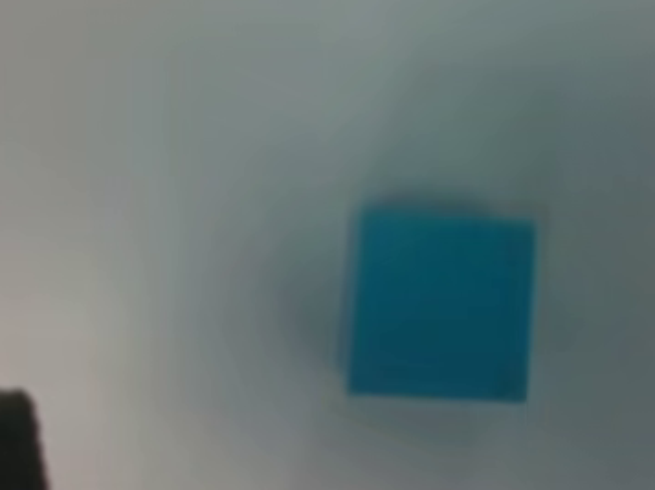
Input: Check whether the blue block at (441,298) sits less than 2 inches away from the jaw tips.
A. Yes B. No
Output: B
